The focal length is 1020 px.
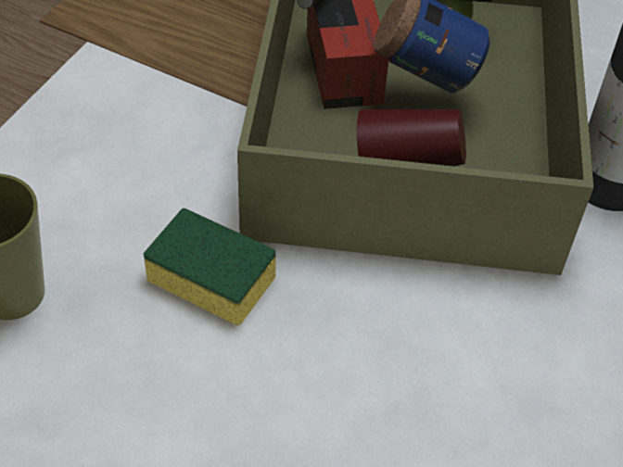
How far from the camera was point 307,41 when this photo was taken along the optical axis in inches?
45.17

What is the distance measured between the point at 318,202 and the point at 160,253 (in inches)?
5.80

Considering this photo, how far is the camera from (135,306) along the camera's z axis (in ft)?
2.998

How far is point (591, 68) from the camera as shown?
1.142 meters

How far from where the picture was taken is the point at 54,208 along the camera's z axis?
38.75 inches

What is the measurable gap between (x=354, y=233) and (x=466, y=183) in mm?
121

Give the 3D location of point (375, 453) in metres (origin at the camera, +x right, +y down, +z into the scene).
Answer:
(0.051, 0.178, 0.830)

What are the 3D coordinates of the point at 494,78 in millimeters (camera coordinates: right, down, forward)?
(199, -169, 1118)

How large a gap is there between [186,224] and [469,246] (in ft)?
0.845

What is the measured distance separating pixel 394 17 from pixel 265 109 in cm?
15.3

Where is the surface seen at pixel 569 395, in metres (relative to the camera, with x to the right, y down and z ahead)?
(0.218, 0.137, 0.872)

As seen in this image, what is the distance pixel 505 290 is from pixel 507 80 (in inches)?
11.13

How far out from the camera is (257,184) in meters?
0.903

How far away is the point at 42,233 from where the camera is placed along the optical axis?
0.964 metres

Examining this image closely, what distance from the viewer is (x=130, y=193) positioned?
1.000 meters

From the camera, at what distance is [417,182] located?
0.877 meters

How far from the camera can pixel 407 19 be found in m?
0.969
